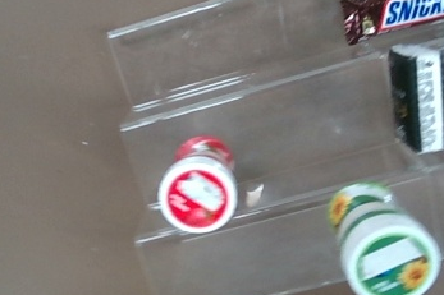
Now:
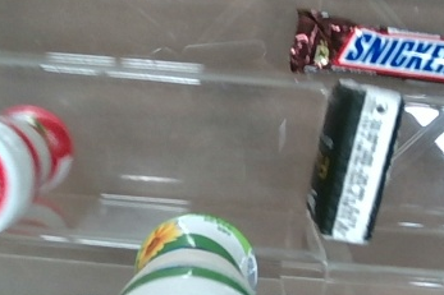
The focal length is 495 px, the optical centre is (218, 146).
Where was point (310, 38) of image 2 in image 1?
[355, 18]
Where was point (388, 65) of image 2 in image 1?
[418, 17]
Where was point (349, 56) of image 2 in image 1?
[388, 21]
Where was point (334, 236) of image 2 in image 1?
[424, 151]
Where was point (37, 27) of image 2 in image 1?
[158, 78]
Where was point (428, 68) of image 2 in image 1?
out of view
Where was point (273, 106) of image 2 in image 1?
[342, 72]
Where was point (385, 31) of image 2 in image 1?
out of view
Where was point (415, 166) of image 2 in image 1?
out of view
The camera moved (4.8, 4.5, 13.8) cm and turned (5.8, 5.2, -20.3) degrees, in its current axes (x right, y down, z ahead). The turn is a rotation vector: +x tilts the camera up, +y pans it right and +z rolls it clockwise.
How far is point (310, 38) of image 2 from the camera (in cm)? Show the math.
Same point in image 1: (355, 18)
Lens distortion: small
Without the rotation = (355, 18) rotated by (-5.8, -5.2, 20.3) degrees = (332, 117)
Parallax in y = 117 − 38 = 79 px
Pixels from centre = 117 − 146 = -29 px
Depth = (focal length × move down − pixels from centre × move ahead) / parallax = (495 × 4.5 − (-29) × 13.8) / 79 = (2227.5 − (-400.2)) / 79 = 2627.7 / 79 = 33.3 cm
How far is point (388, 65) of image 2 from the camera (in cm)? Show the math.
Same point in image 1: (418, 17)
Lens distortion: small
Without the rotation = (418, 17) rotated by (-5.8, -5.2, 20.3) degrees = (388, 137)
Parallax in y = 137 − 65 = 72 px
Pixels from centre = 137 − 146 = -9 px
Depth = (focal length × move down − pixels from centre × move ahead) / parallax = (495 × 4.5 − (-9) × 13.8) / 72 = (2227.5 − (-124.2)) / 72 = 2351.7 / 72 = 32.7 cm
